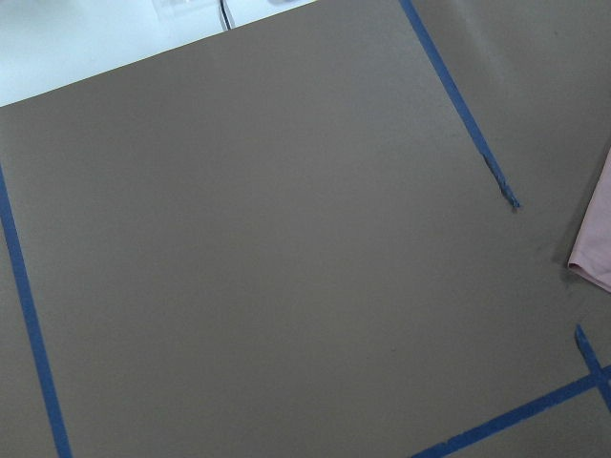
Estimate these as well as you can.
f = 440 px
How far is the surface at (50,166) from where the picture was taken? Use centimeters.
38
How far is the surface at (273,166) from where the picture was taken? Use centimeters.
39
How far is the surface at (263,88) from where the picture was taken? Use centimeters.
40
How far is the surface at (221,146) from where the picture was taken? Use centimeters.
39
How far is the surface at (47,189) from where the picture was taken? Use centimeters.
38
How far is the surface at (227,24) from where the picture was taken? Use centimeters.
52
